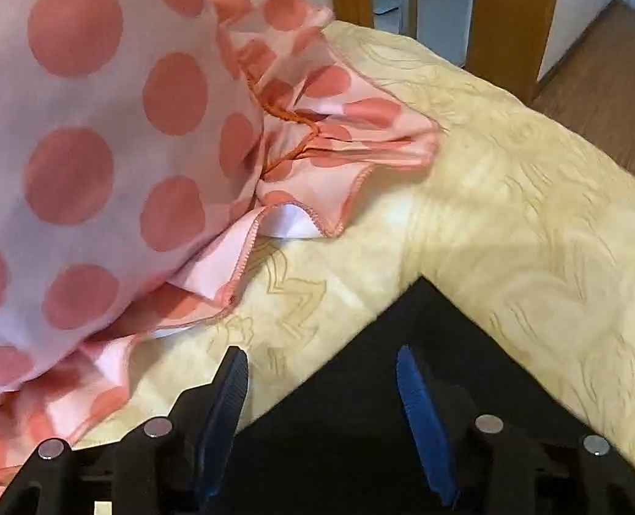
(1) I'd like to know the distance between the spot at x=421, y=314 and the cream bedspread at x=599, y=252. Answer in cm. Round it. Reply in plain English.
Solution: They're about 9 cm apart.
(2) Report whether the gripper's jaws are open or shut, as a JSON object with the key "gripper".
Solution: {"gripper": "open"}
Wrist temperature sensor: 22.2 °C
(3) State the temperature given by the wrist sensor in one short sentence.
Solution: The wrist temperature sensor reads 22.2 °C.
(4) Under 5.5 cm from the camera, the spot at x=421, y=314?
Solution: No
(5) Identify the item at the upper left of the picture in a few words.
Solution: Pink polka-dot fabric with ruffled edge
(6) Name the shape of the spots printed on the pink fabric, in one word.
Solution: Round
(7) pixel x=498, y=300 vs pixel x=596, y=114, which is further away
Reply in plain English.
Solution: Pixel x=596, y=114, I'd say.
